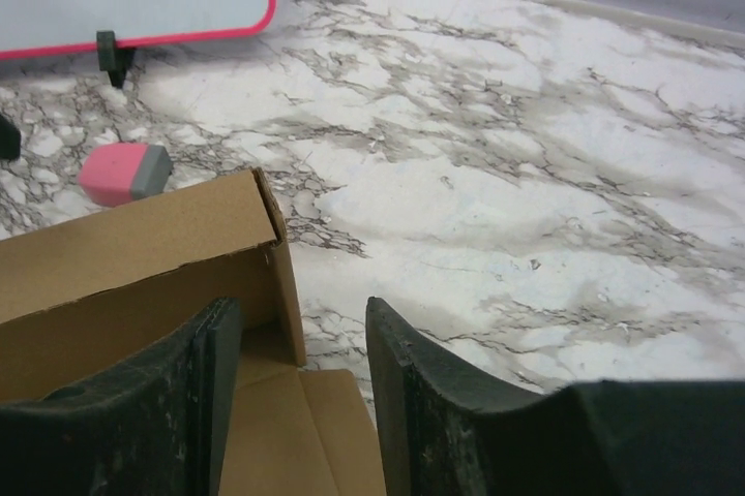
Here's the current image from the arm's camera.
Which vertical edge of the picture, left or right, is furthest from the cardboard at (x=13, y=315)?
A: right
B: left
A
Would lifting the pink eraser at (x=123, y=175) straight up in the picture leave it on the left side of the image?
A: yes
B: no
A
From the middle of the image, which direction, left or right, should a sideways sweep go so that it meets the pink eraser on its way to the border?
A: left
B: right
A
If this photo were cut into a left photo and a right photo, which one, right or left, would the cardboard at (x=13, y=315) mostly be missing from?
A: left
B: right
B
